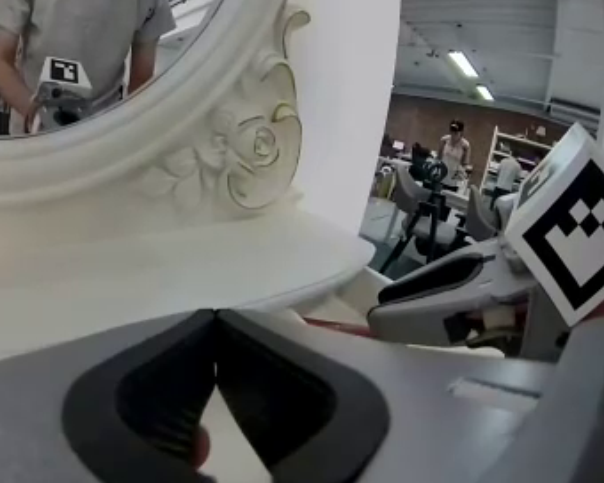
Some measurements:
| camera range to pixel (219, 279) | 21.4 cm |
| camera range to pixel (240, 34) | 19.8 cm |
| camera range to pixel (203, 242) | 26.1 cm |
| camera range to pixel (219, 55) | 19.3 cm |
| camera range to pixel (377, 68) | 46.9 cm |
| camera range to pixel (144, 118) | 17.0 cm |
